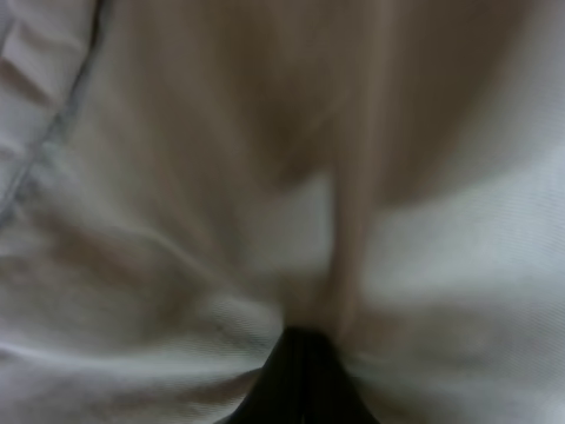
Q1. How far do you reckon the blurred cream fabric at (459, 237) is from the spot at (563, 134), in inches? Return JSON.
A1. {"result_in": 1.2}

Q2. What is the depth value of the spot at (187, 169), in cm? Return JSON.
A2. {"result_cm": 9.7}

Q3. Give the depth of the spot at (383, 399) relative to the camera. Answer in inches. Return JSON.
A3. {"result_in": 4.0}

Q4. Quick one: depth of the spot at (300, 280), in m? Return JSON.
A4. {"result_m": 0.100}

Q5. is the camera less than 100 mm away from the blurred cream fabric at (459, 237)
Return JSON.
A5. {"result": true}

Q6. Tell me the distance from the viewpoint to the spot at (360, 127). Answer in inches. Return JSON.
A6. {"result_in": 3.3}

